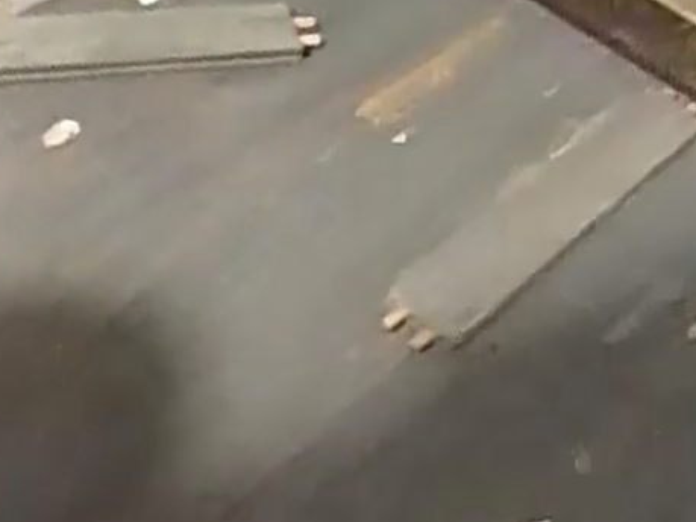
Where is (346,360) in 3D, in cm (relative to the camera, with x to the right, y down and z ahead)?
(-0.1, 5.5, 67.3)

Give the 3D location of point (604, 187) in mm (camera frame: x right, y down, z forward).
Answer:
(166, -48, 789)

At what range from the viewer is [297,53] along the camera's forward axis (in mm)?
833

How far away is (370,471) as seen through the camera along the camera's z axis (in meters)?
0.64

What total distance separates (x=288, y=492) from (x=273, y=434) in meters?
0.03

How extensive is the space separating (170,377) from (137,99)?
0.23m

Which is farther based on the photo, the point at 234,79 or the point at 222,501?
the point at 234,79

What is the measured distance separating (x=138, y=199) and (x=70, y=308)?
0.327 ft

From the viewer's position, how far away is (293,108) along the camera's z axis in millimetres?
804

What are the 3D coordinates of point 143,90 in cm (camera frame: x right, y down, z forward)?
(-13.5, -11.2, 79.4)

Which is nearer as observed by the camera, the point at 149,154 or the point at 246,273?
the point at 246,273

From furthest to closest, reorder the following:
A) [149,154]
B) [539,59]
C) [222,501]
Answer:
[539,59] > [149,154] > [222,501]

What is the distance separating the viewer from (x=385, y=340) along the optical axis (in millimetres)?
694

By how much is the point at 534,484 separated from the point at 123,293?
250mm

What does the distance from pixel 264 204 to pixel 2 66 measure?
207 millimetres

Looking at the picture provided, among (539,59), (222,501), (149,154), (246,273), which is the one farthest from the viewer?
(539,59)

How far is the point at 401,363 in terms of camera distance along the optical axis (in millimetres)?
690

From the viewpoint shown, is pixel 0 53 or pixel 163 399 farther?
pixel 0 53

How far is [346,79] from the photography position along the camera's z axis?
836 millimetres

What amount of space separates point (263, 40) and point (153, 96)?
0.282 feet

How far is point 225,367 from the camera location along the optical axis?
25.75 inches

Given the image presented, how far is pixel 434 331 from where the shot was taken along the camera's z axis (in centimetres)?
70.6

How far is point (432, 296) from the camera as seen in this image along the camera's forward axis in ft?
2.35
